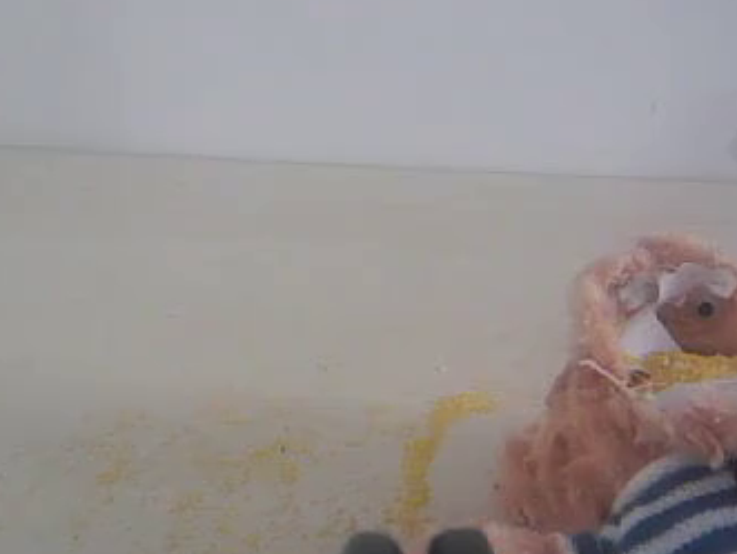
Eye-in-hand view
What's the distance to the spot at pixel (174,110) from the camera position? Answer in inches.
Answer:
Close to 26.9 inches.
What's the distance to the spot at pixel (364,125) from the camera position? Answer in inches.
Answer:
Close to 26.5 inches.
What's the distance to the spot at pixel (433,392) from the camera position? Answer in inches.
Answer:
Close to 18.5 inches.
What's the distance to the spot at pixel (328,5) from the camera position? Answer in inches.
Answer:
Close to 24.9 inches.
